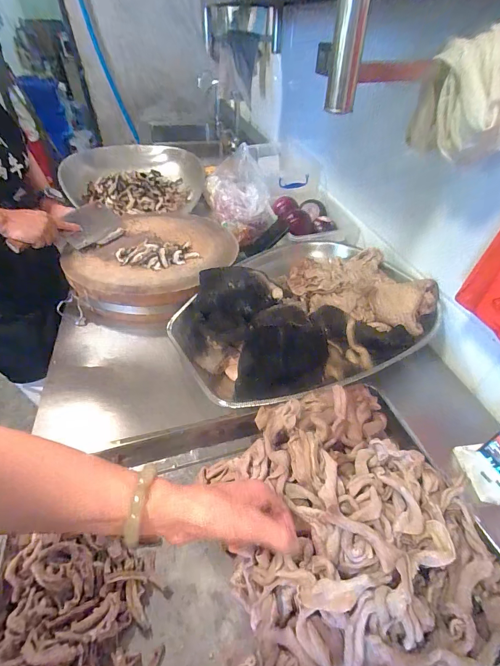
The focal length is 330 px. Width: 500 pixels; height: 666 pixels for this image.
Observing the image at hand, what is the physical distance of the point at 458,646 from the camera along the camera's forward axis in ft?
0.959

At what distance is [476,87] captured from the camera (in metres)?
0.422

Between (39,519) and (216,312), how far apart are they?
0.483 meters

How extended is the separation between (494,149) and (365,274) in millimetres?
337

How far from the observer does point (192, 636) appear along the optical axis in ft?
1.190

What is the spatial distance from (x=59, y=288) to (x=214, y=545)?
2.341ft

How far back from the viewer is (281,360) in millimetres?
598

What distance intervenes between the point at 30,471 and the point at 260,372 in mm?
395

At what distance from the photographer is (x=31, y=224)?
78.2 centimetres

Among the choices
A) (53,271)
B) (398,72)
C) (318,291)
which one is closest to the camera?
(398,72)

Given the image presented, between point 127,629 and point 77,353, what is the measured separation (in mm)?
524

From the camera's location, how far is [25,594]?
0.378 m

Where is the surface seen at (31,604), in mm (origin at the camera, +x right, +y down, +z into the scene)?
(-243, 303, 361)

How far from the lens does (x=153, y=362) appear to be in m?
0.719

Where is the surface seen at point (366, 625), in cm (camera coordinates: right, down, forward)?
(11.5, 28.9, 30.4)

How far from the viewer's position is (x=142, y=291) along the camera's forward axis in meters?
0.762

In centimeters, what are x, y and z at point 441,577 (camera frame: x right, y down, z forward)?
(22.2, 28.4, 35.7)

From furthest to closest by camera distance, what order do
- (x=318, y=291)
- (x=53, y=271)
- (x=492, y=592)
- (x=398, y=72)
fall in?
(x=53, y=271) → (x=318, y=291) → (x=398, y=72) → (x=492, y=592)

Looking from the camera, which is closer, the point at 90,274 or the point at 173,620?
the point at 173,620

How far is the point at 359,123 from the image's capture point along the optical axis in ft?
3.722

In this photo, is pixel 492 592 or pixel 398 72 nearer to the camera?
pixel 492 592

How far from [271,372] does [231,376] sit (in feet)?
0.267

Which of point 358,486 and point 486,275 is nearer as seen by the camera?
point 358,486
